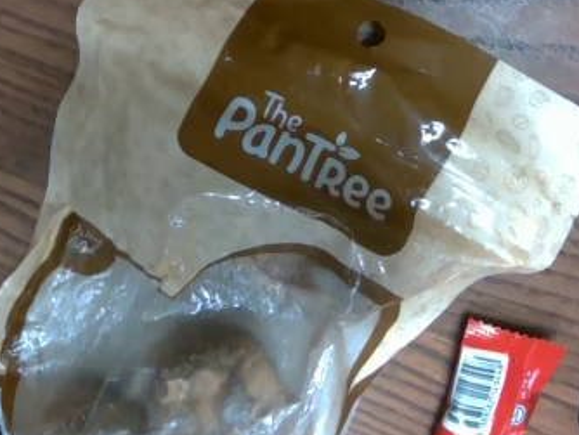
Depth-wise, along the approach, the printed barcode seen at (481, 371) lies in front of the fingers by 7.1 centimetres.
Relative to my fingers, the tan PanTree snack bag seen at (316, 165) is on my right.
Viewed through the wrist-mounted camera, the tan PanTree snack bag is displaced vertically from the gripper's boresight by 0.8 centimetres up.
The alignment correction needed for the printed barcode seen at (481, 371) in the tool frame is 6.8 centimetres to the right and 6.9 centimetres down.
